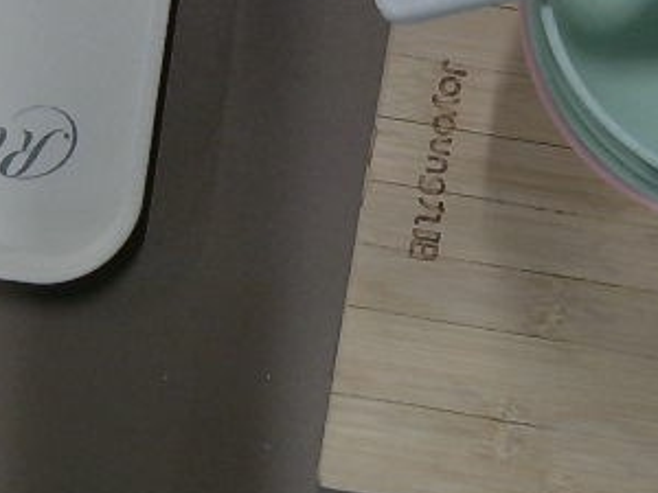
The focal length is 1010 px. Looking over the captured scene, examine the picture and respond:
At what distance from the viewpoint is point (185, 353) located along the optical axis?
370mm

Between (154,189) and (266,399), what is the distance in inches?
3.38

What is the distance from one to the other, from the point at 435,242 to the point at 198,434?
110mm

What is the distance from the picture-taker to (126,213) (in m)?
0.368

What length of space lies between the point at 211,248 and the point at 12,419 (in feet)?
0.310

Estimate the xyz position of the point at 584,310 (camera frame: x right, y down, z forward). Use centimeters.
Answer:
(9.0, 2.2, 35.4)

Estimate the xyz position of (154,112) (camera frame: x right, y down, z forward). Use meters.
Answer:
(-0.062, -0.048, 0.366)

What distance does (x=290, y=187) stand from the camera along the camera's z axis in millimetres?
367

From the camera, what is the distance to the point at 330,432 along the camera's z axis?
1.185ft

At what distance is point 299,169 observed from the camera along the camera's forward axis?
1.201 feet

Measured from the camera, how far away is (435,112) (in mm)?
353

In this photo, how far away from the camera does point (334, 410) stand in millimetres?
361

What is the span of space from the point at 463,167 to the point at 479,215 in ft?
0.059

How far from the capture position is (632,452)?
1.166ft

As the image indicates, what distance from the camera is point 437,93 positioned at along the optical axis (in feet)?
1.158

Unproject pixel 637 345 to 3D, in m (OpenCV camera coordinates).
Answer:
(0.108, 0.035, 0.354)

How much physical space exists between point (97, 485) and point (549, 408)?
16.3 cm

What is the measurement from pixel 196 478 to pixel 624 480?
5.96 inches
